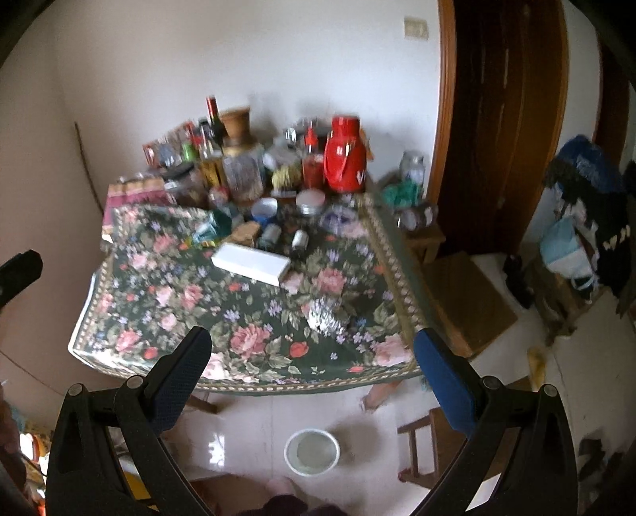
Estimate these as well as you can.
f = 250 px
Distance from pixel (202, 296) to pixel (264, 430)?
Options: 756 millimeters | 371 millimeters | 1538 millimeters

756 millimeters

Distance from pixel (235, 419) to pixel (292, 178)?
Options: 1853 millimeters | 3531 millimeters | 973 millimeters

973 millimeters

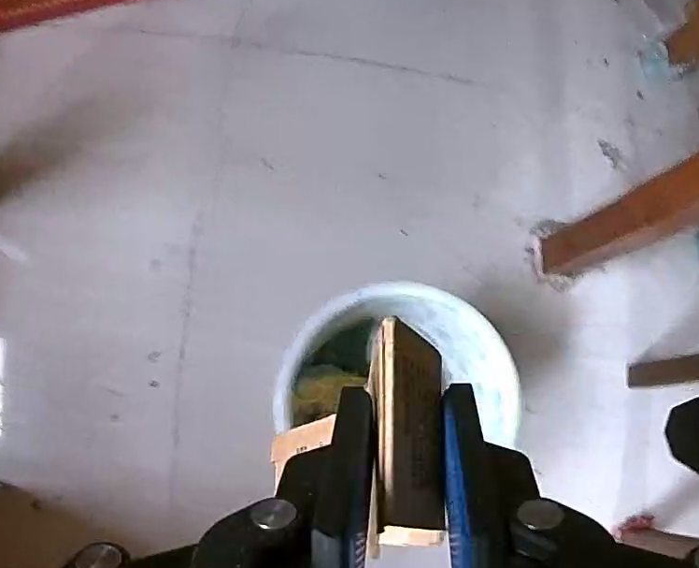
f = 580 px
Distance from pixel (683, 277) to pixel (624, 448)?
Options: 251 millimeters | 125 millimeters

251 millimeters

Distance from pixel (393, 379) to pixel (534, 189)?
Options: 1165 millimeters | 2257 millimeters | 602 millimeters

602 millimeters

